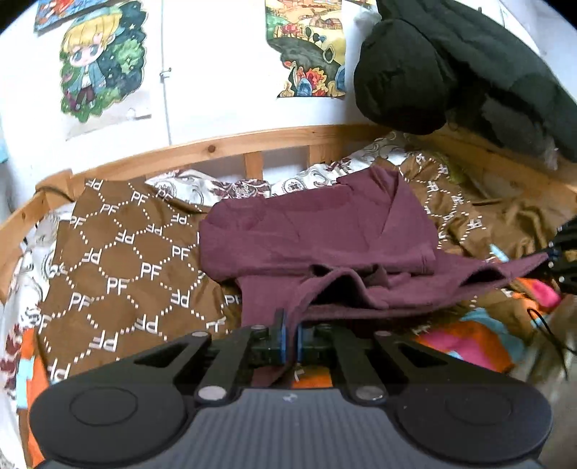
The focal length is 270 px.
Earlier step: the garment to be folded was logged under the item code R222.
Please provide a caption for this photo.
A robot gripper holds part of a maroon garment spread over a bed with patterned covers.

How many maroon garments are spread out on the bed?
There is one maroon garment on the bed.

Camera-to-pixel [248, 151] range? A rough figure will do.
Around 68 cm.

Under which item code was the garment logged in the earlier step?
The garment was logged under the item code R222.

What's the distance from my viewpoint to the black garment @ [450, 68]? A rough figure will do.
It's about 43 cm away.

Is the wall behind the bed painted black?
No, it is white.

